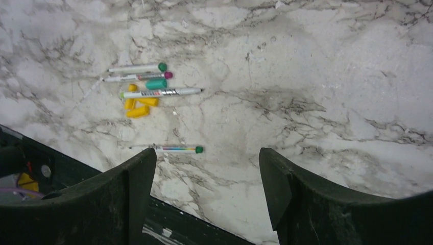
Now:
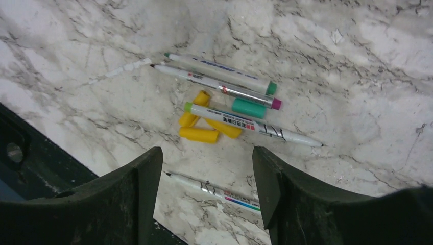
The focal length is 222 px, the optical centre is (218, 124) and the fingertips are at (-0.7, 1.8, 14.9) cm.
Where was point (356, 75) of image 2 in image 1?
[202, 40]
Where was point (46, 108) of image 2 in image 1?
[58, 133]
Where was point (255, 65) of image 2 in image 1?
[152, 57]
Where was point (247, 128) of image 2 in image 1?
[156, 95]
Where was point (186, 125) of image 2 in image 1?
[129, 109]
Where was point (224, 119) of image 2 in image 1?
[142, 94]
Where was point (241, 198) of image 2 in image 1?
[173, 146]
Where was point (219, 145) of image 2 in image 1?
[151, 115]
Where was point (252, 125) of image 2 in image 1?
[158, 92]
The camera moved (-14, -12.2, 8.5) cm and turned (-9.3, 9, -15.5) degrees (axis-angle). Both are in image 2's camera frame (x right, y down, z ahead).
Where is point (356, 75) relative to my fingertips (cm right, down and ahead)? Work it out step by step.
In image 1: (202, 40)
Lens distortion: small
Without the rotation = (202, 40) rotated by (9.3, -9, 15.5) degrees = (195, -12)
Shift in x = 195 - 356 = -161 px
Pixels from centre = 195 - 218 = -23 px
Depth = (focal length * move right - pixels from centre * move ahead) / shift = (222 * (-14) - (-23) * 8.5) / (-161) = (-3108 - (-195.5)) / (-161) = -2912.5 / (-161) = 18.1 cm
Right of the camera = (x - centre x) * depth / focal length = (356 - 218) * 18.1 / 222 = 11.3 cm
Down from the camera = (y - centre y) * depth / focal length = (75 - 124) * 18.1 / 222 = -4.0 cm
Offset = (right, down, depth) - fingertips = (11.3, -4.0, 18.1) - (-0.7, 1.8, 14.9) = (12.0, -5.8, 3.2) cm
Would the fingertips close on that exact spot? no
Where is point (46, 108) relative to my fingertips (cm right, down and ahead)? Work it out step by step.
In image 1: (58, 133)
Lens distortion: small
Without the rotation = (58, 133) rotated by (9.3, -9, 15.5) degrees = (2, 40)
Shift in y = 40 - 108 = -68 px
Pixels from centre = 40 - 124 = -84 px
Depth = (focal length * move down - pixels from centre * move ahead) / shift = (222 * (-12.2) - (-84) * 8.5) / (-68) = (-2708.4 - (-714)) / (-68) = -1994.4 / (-68) = 29.3 cm
Right of the camera ~ -22.9 cm
Down from the camera ~ -2.1 cm
Offset = (right, down, depth) - fingertips = (-22.9, -2.1, 29.3) - (-0.7, 1.8, 14.9) = (-22.2, -3.9, 14.4) cm
Would the fingertips close on that exact spot? no
